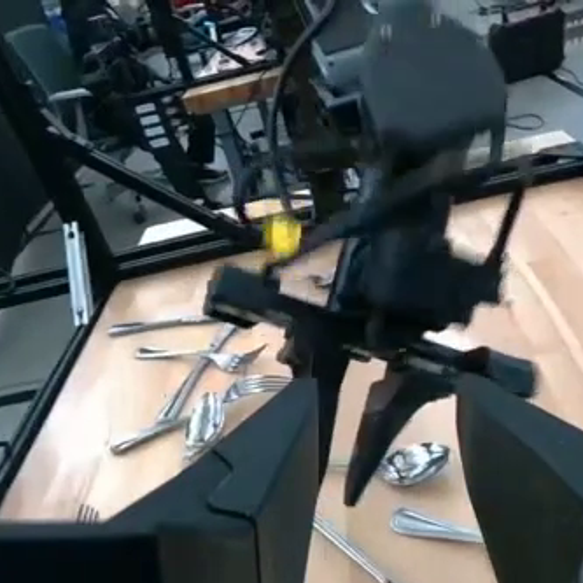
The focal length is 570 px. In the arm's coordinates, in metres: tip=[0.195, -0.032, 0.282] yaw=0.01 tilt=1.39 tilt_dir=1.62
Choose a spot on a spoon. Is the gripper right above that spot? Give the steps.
Spoon: at (410, 464)
Going straight down, the gripper lands: below the picture
Error right in the picture ≈ -0.003 m
Error up in the picture ≈ 0.232 m
Picture right, in the arm's axes = (cos(yaw), sin(yaw)) = (cos(0.01), sin(0.01)) = (1.000, 0.010)
Picture up, in the arm's axes = (-sin(yaw), cos(yaw)) = (-0.010, 1.000)
Move = error right * picture right + error up * picture up = -0.003 * (1.000, 0.010) + 0.232 * (-0.010, 1.000) = (-0.005, 0.232) m
Goal = tip + move = (0.195, -0.032) + (-0.005, 0.232) = (0.190, 0.200) m
Distance to move = sqrt((-0.005)^2 + 0.232^2) = 0.232 m
Lined up (within 0.02 m)? 0.232 >= 0.02, so no
